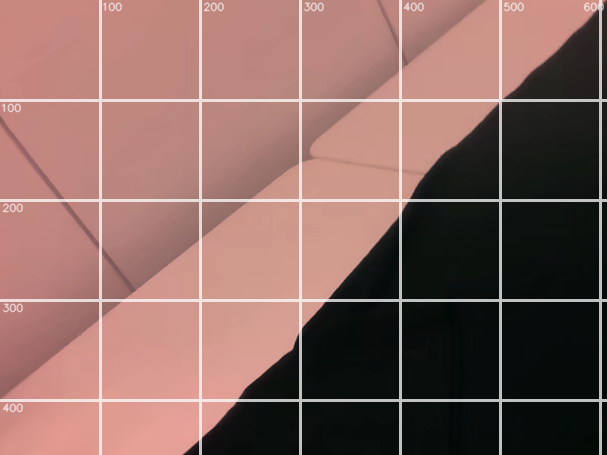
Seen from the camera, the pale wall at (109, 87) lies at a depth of 72 centimetres.
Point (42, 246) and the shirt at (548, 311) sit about 49 centimetres from each other.
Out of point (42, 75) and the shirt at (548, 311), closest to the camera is the shirt at (548, 311).
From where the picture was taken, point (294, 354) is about 50 centimetres away.
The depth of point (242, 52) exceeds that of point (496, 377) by 38 centimetres.
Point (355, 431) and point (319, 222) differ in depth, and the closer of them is point (355, 431).
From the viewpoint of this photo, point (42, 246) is 72 centimetres away.
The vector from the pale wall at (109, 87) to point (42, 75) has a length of 6 centimetres.
